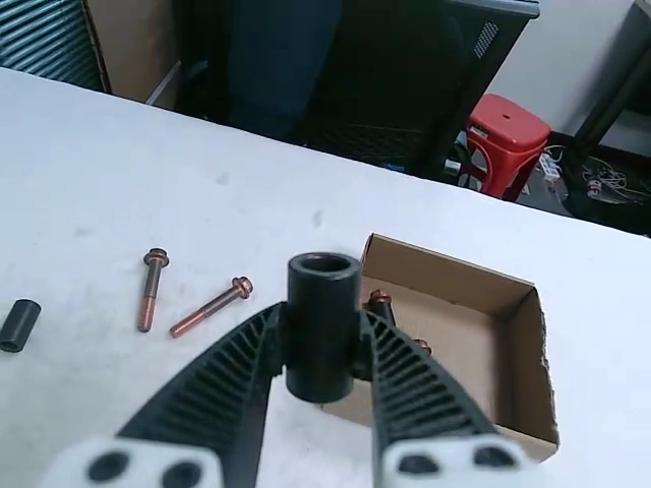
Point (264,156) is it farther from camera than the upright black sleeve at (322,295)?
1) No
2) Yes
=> 2
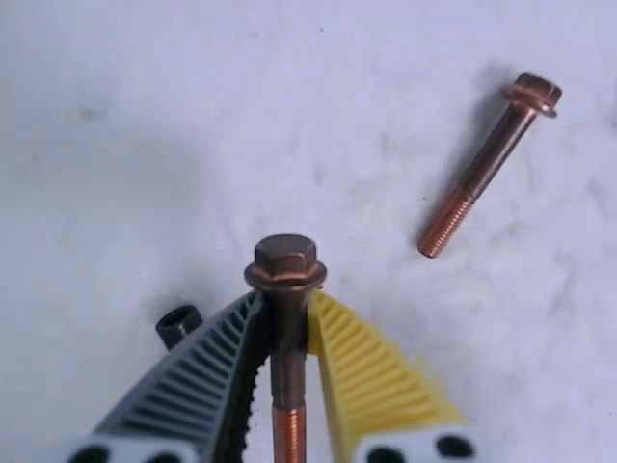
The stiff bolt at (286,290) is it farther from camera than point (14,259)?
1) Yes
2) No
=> 2
